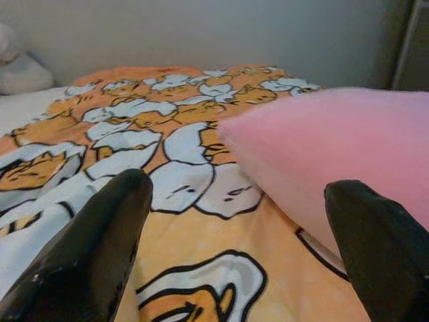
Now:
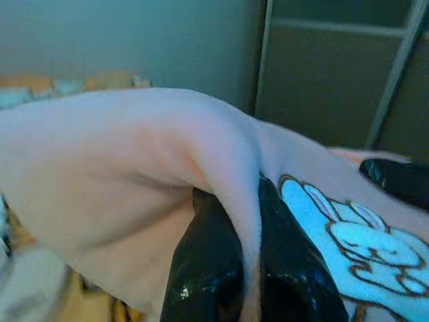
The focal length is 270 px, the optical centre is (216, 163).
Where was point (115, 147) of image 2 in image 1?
out of view
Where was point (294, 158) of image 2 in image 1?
out of view
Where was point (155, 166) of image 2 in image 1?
out of view
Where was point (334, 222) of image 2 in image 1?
out of view
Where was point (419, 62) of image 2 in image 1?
out of view
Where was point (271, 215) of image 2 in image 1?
on the gripper
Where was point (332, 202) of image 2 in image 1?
out of view
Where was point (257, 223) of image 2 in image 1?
out of view
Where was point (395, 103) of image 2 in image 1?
out of view
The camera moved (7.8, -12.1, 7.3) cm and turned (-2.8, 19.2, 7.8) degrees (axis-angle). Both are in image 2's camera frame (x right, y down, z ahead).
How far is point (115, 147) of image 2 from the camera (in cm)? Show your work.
Same point in image 1: out of view, so can't triangulate
Estimated depth ≈ 9.4 cm
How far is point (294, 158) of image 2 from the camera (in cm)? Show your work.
Same point in image 1: out of view, so can't triangulate
Estimated depth ≈ 13.2 cm
